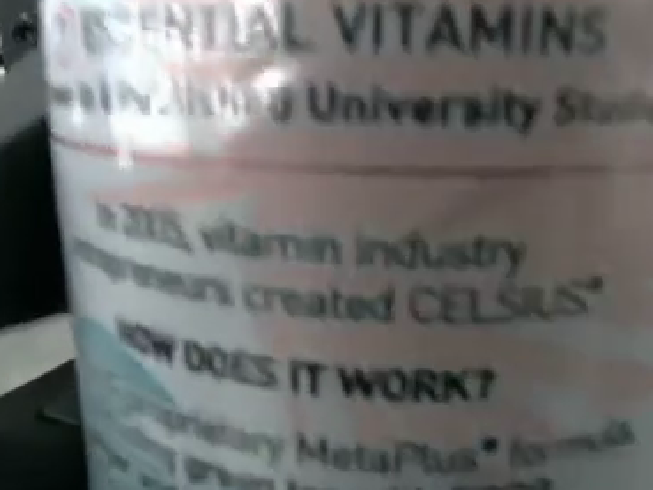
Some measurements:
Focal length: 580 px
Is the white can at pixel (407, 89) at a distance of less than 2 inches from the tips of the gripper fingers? Nope.
